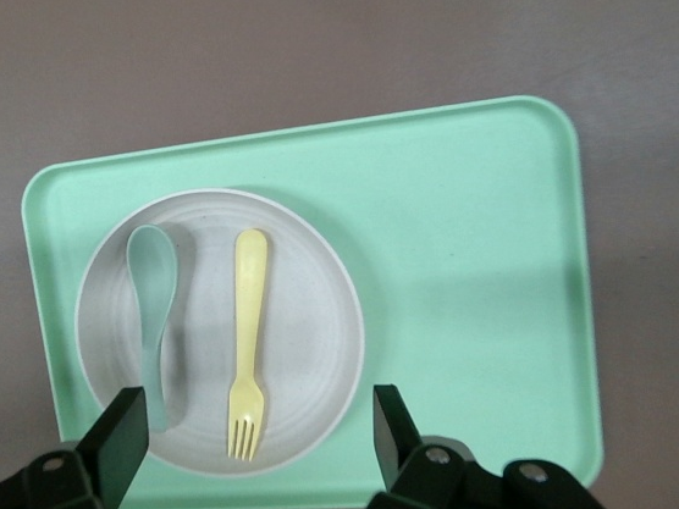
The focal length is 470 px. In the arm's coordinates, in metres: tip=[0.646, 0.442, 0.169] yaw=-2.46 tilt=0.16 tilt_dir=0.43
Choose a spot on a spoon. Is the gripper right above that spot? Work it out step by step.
Spoon: at (150, 248)
Spot straight below the gripper: (311, 298)
Gap right in the image ~ -0.110 m
Gap up in the image ~ 0.035 m
Image right, in the arm's axes = (cos(yaw), sin(yaw)) = (cos(-2.46), sin(-2.46)) = (-0.777, -0.630)
Image up, in the arm's axes = (-sin(yaw), cos(yaw)) = (0.630, -0.777)
Move = gap right * image right + gap up * image up = -0.110 * (-0.777, -0.630) + 0.035 * (0.630, -0.777) = (0.108, 0.042) m
New position = tip + move = (0.646, 0.442) + (0.108, 0.042) = (0.754, 0.484) m
Distance to move = sqrt(0.108**2 + 0.042**2) = 0.116 m
Lined up (within 0.02 m)? 0.116 >= 0.02, so no
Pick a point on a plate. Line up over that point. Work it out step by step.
Plate: at (310, 336)
Spot straight below the gripper: (311, 298)
Gap right in the image ~ 0.000 m
Gap up in the image ~ -0.027 m
Image right, in the arm's axes = (cos(yaw), sin(yaw)) = (cos(-2.46), sin(-2.46)) = (-0.777, -0.630)
Image up, in the arm's axes = (-sin(yaw), cos(yaw)) = (0.630, -0.777)
Move = gap right * image right + gap up * image up = 0.000 * (-0.777, -0.630) + (-0.027) * (0.630, -0.777) = (-0.017, 0.021) m
New position = tip + move = (0.646, 0.442) + (-0.017, 0.021) = (0.629, 0.463) m
Distance to move = sqrt((-0.017)**2 + 0.021**2) = 0.027 m
Lined up before the move (within 0.02 m)? 0.027 >= 0.02, so no
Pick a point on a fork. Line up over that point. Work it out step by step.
Fork: at (246, 398)
Spot straight below the gripper: (311, 298)
Gap right in the image ~ -0.045 m
Gap up in the image ~ -0.070 m
Image right, in the arm's axes = (cos(yaw), sin(yaw)) = (cos(-2.46), sin(-2.46)) = (-0.777, -0.630)
Image up, in the arm's axes = (-sin(yaw), cos(yaw)) = (0.630, -0.777)
Move = gap right * image right + gap up * image up = -0.045 * (-0.777, -0.630) + (-0.070) * (0.630, -0.777) = (-0.009, 0.083) m
New position = tip + move = (0.646, 0.442) + (-0.009, 0.083) = (0.637, 0.525) m
Distance to move = sqrt((-0.009)**2 + 0.083**2) = 0.083 m
Lined up before the move (within 0.02 m)? 0.083 >= 0.02, so no
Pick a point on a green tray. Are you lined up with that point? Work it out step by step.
Green tray: at (450, 208)
Spot straight below the gripper: (311, 298)
Gap right in the image ~ 0.092 m
Gap up in the image ~ 0.062 m
Image right, in the arm's axes = (cos(yaw), sin(yaw)) = (cos(-2.46), sin(-2.46)) = (-0.777, -0.630)
Image up, in the arm's axes = (-sin(yaw), cos(yaw)) = (0.630, -0.777)
Move = gap right * image right + gap up * image up = 0.092 * (-0.777, -0.630) + 0.062 * (0.630, -0.777) = (-0.032, -0.106) m
New position = tip + move = (0.646, 0.442) + (-0.032, -0.106) = (0.614, 0.336) m
Distance to move = sqrt((-0.032)**2 + (-0.106)**2) = 0.111 m
Lined up (within 0.02 m)? 0.111 >= 0.02, so no
